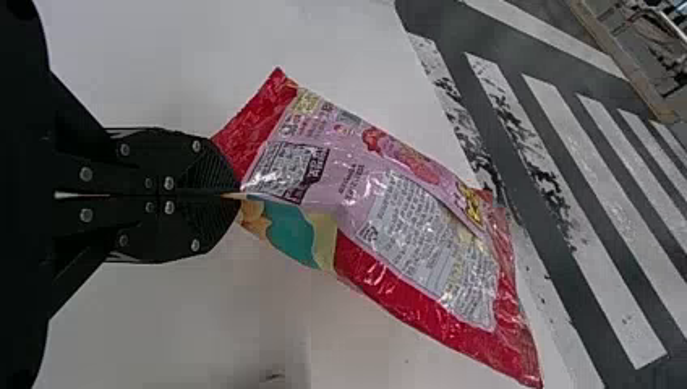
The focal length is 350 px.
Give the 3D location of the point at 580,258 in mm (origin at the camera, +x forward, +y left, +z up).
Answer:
(2010, -1335, -378)

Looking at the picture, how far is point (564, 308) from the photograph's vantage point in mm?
1699

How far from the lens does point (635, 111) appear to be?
14.687 ft

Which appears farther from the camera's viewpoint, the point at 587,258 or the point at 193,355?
the point at 587,258

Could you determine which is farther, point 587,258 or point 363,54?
point 587,258

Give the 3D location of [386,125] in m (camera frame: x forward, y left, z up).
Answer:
(0.470, -0.050, 0.090)

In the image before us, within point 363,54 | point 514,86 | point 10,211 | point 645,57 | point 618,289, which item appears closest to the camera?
point 10,211

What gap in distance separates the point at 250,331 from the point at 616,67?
6.767 metres

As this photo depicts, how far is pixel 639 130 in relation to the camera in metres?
4.072

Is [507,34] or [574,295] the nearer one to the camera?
[574,295]

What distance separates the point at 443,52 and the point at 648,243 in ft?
6.772

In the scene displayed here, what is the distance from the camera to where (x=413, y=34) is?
243.3cm

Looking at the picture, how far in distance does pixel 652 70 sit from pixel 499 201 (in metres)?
6.151

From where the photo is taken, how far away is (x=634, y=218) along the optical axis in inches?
105.86

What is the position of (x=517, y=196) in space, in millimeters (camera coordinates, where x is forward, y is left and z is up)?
(2013, -968, -23)

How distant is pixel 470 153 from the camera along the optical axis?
6.575 ft

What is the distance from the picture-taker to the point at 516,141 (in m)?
2.369

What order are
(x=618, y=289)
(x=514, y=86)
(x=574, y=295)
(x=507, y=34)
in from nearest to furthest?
(x=574, y=295), (x=618, y=289), (x=514, y=86), (x=507, y=34)

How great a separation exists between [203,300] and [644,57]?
8.371m

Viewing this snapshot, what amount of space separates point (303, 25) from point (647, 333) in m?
2.475

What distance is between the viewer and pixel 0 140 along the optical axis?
0.103 meters

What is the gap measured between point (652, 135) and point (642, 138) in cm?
48.3

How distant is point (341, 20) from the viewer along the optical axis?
0.551m
